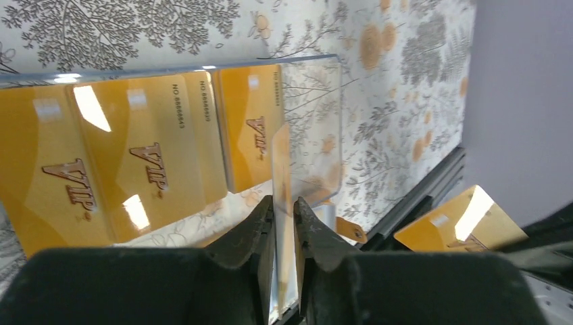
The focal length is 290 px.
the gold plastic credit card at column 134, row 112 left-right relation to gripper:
left
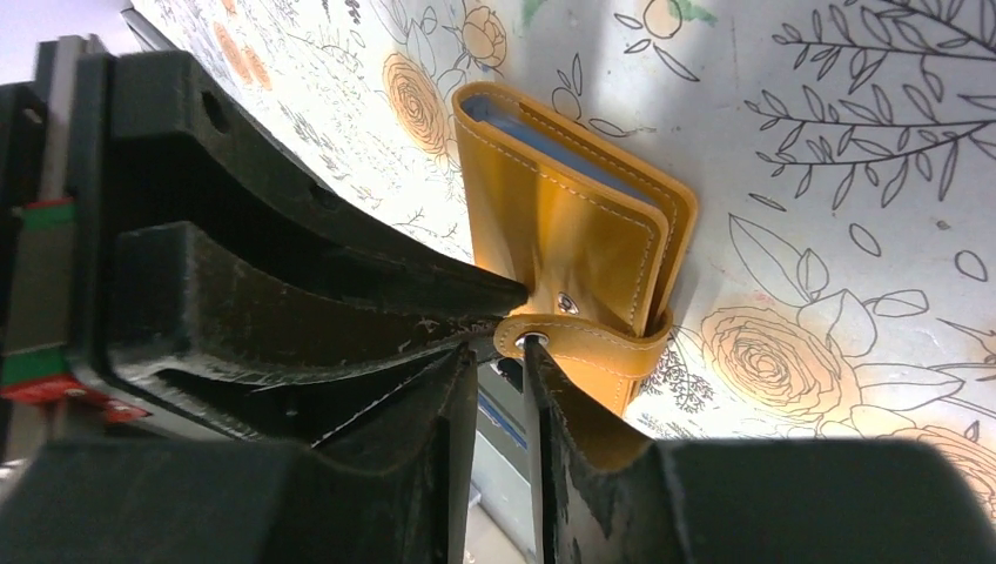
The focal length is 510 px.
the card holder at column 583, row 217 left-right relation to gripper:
right
